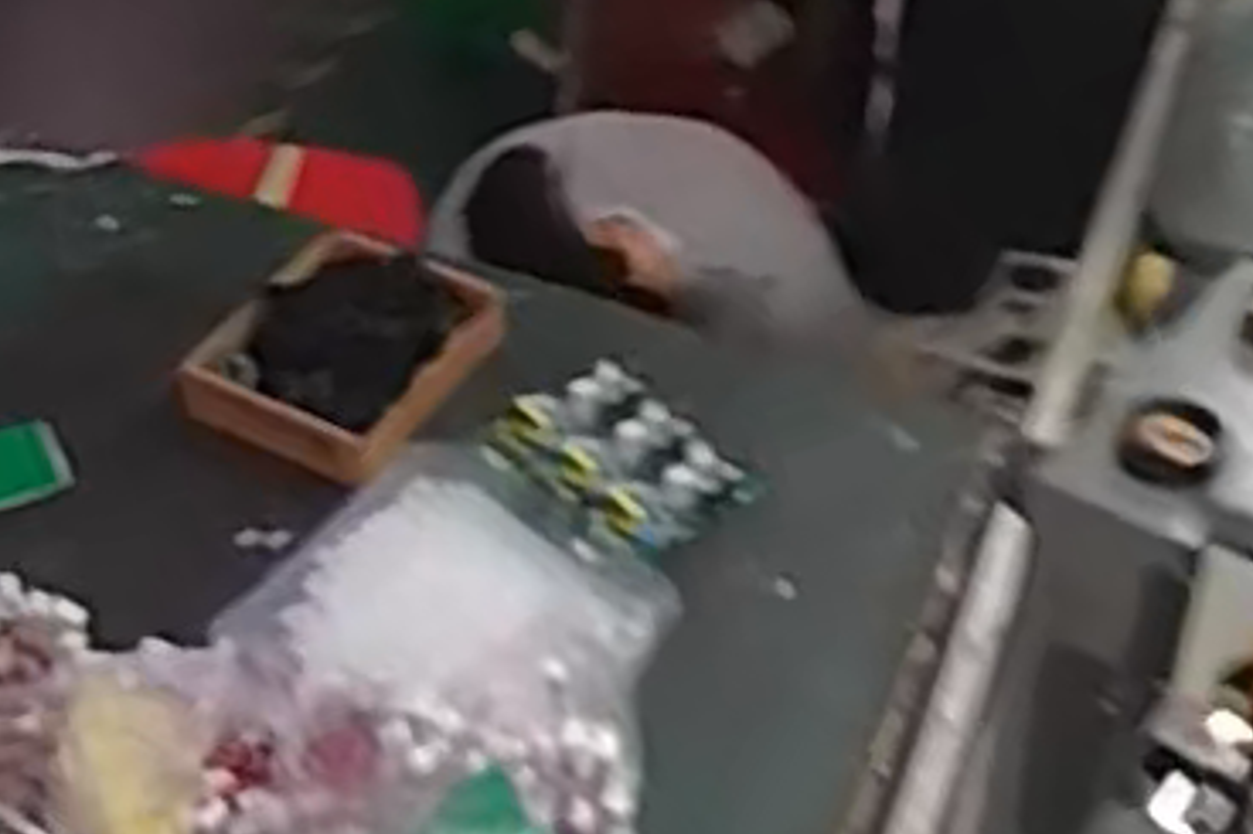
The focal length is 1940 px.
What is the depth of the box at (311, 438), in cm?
124.2
